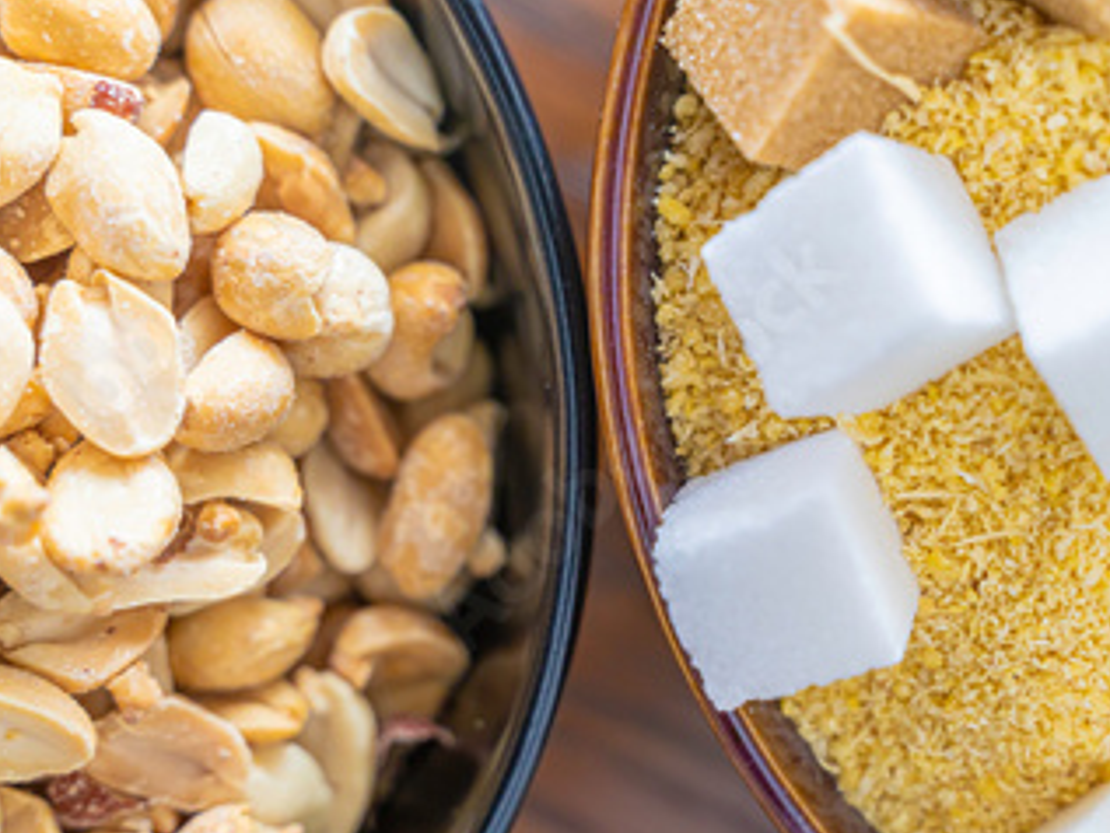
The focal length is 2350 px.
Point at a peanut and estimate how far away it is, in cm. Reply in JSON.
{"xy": [435, 505], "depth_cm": 18.6}
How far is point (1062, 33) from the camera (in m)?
0.166
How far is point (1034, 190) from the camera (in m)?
0.166
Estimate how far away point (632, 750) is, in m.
0.205
